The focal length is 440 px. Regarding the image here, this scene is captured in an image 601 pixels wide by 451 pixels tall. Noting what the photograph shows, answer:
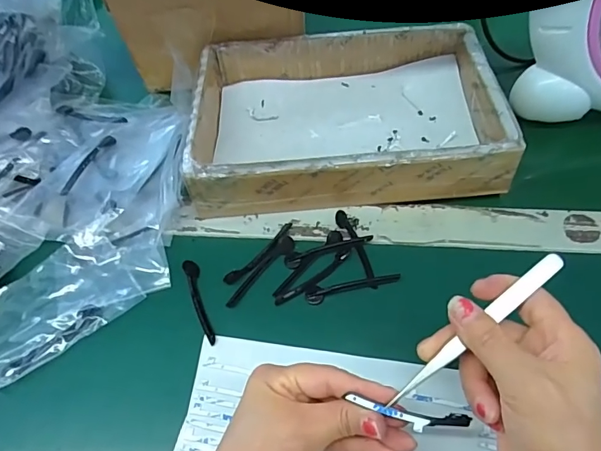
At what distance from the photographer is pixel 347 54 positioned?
1.493ft

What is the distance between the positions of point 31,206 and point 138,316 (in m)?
0.155

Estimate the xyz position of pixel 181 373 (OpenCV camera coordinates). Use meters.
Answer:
(-0.085, 0.106, 0.323)

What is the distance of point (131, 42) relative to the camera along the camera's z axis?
459 mm

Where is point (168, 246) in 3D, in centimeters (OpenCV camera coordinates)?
(-10.8, 1.7, 37.1)

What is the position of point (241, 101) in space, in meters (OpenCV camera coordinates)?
(-0.060, -0.126, 0.457)

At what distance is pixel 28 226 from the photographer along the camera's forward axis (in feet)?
1.319

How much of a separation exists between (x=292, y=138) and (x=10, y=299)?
0.893 ft

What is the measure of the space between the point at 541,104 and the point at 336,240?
0.236m

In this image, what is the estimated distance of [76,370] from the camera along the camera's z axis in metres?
0.333

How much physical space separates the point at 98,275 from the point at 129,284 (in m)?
0.032

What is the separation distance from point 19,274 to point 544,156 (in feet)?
1.701

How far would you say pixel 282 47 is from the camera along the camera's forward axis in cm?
45.1

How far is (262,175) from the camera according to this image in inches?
13.82

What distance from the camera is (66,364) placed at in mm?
336

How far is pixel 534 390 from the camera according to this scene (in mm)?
202

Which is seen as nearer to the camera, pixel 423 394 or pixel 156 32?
pixel 423 394

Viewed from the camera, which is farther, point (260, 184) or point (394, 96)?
point (394, 96)

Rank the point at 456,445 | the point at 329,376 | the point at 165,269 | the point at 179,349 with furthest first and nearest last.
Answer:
1. the point at 165,269
2. the point at 179,349
3. the point at 456,445
4. the point at 329,376

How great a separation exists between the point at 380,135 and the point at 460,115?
81 mm

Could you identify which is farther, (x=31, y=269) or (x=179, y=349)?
(x=31, y=269)

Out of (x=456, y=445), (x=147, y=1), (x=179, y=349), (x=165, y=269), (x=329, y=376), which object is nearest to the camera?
(x=329, y=376)

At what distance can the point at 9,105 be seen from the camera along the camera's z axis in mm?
443
